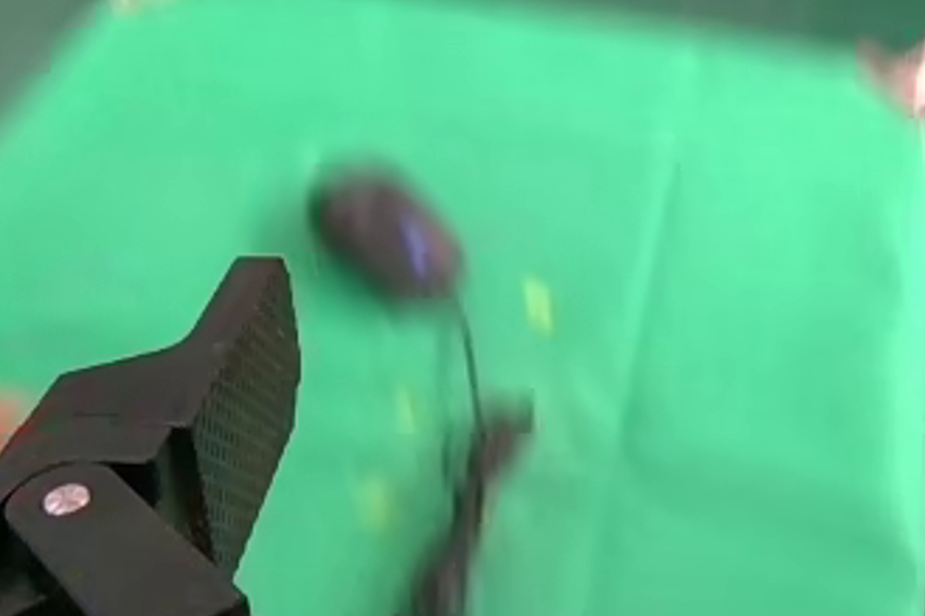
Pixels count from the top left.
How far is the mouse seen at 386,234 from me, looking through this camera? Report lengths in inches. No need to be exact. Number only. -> 26
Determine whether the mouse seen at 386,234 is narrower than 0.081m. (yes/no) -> Yes.
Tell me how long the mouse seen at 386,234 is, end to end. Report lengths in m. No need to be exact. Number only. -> 0.10
